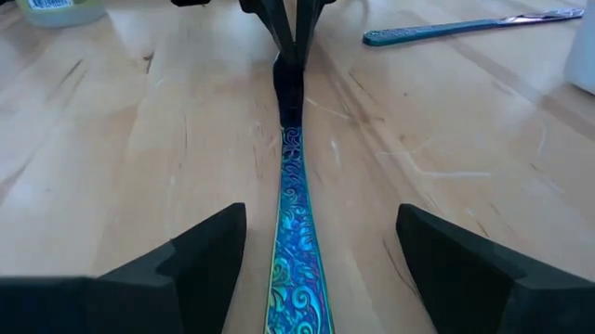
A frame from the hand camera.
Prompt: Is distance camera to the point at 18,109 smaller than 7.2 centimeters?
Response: no

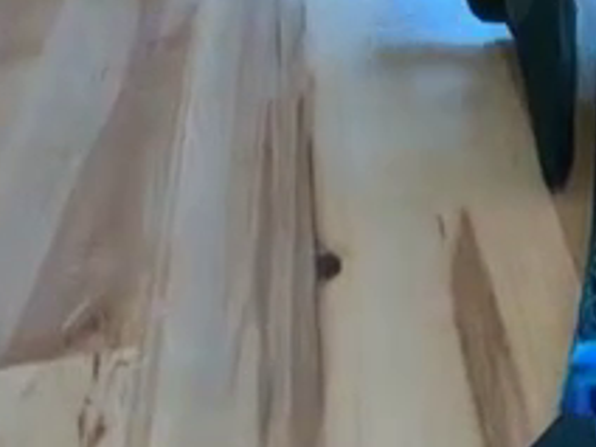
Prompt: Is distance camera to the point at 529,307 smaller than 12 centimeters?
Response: no

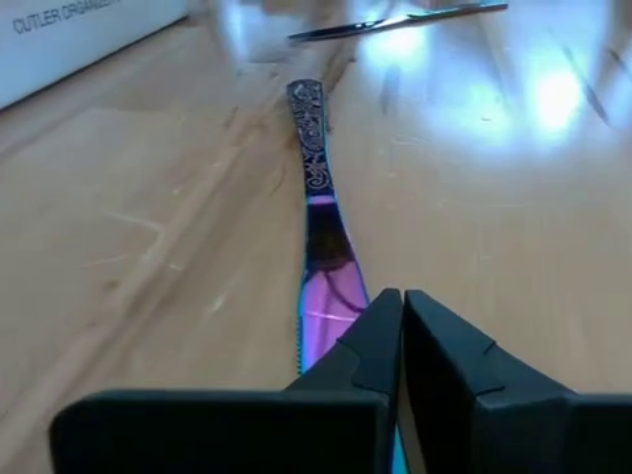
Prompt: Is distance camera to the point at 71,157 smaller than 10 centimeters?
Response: no

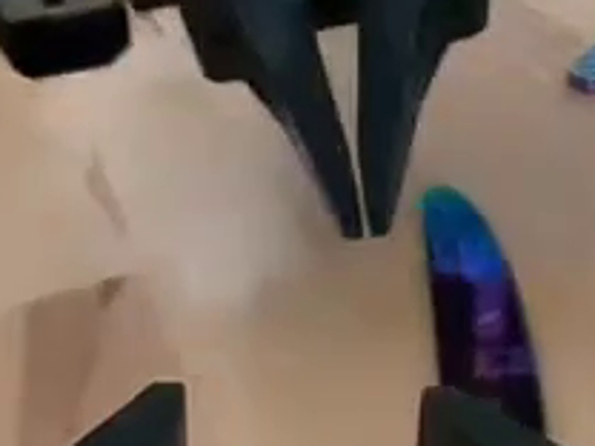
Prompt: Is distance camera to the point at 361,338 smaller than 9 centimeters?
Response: no

